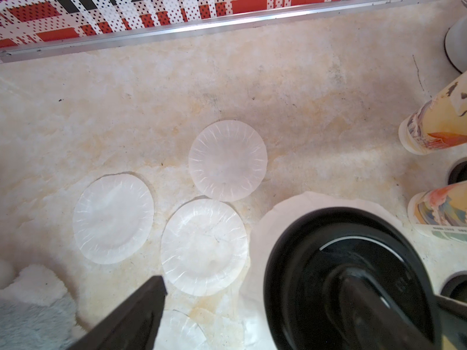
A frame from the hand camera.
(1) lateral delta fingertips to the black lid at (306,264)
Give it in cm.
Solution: right by 2.8 cm
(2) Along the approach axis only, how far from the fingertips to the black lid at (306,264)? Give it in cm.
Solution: 0.6 cm
